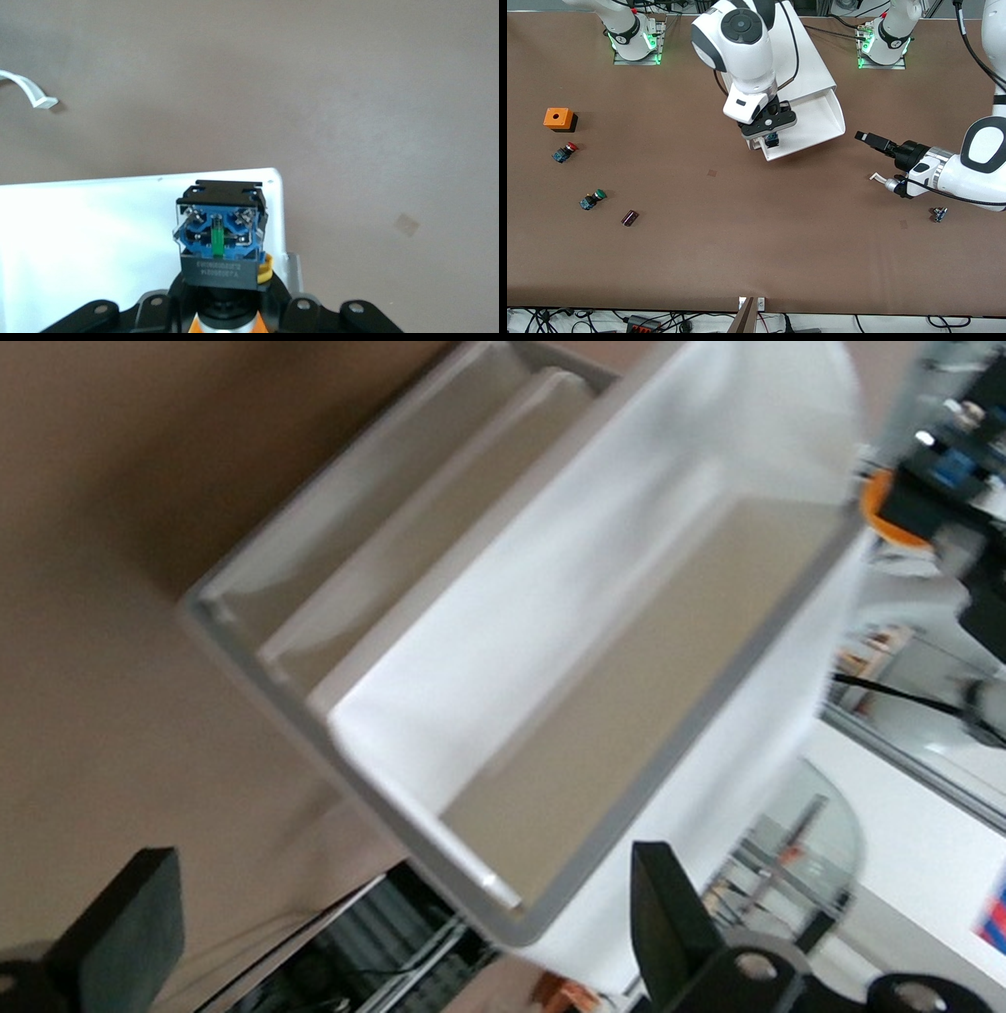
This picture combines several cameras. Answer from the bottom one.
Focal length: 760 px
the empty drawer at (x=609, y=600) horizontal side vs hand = right
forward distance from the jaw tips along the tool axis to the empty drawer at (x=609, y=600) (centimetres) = 24
